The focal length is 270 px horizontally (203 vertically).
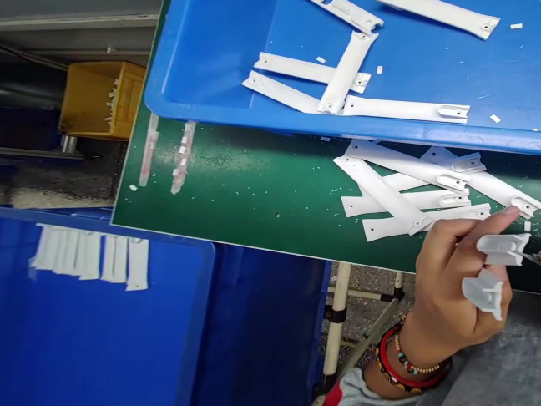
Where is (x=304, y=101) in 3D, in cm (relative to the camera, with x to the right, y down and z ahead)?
(2.3, -11.8, 25.1)

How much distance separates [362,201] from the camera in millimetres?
233

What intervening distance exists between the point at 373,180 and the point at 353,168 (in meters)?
0.023

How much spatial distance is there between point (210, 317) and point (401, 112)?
0.366 metres

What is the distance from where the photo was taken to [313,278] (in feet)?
1.996

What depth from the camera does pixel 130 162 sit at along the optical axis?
0.417 metres

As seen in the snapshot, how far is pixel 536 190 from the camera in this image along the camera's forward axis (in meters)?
0.147

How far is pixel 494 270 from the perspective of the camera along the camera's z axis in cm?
11.5

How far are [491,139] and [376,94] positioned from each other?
0.451ft

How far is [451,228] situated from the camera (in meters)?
0.133

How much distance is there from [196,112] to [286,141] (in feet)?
0.267

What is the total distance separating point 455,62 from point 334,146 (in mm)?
146

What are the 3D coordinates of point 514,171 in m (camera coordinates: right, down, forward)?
(0.173, -0.028, 0.155)

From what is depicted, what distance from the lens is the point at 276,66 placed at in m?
0.267

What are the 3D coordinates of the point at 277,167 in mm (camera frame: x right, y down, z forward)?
(4, -44, 296)

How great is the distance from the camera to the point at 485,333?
13.0cm

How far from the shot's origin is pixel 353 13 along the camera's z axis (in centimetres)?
22.2

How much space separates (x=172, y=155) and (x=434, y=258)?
0.319 meters
